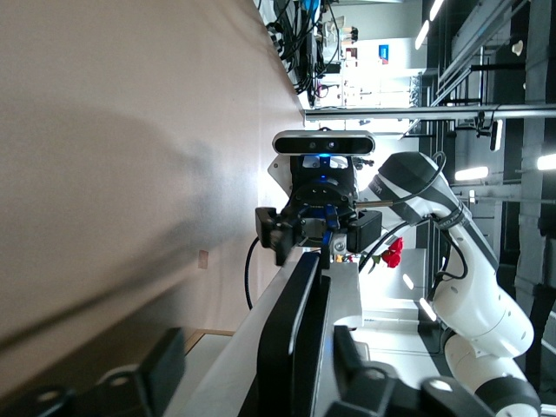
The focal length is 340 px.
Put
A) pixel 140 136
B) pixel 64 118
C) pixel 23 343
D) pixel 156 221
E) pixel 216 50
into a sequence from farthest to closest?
pixel 216 50
pixel 156 221
pixel 140 136
pixel 64 118
pixel 23 343

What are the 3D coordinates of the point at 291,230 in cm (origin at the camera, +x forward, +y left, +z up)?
(33.9, -1.1, -1.8)

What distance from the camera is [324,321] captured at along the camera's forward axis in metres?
0.21

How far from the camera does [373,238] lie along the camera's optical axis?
371 millimetres

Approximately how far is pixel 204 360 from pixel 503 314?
1.656 ft

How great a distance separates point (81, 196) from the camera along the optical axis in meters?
0.23

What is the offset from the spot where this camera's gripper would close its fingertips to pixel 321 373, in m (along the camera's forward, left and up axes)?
(0.006, -0.031, -0.020)

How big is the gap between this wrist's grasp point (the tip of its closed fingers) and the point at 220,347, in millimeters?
241

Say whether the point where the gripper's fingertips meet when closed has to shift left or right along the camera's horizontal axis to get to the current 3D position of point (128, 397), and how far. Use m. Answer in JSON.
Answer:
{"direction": "left", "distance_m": 0.036}

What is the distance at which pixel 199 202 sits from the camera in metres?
0.41

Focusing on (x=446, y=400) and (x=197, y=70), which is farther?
(x=197, y=70)

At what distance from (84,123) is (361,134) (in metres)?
0.25

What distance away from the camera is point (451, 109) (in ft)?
4.28

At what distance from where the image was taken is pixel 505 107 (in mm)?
1284

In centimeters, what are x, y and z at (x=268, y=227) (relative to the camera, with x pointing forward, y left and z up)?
(35.6, 1.3, -1.6)

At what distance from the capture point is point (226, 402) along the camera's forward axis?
153 millimetres

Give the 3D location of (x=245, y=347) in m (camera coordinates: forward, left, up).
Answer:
(0.192, 0.020, -0.077)

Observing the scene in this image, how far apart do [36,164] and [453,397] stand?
22.9cm

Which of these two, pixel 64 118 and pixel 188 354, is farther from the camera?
pixel 188 354

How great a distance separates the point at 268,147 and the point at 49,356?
2.100 ft

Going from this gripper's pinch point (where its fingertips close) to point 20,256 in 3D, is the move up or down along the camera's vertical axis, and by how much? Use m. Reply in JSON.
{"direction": "up", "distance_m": 0.038}

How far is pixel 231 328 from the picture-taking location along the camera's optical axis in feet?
1.79

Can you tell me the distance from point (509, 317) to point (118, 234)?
24.42 inches

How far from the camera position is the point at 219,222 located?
0.48m

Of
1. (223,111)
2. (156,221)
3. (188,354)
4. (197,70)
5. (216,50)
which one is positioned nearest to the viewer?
(156,221)

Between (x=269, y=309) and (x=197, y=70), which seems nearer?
(x=269, y=309)

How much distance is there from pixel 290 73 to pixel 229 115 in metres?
0.63
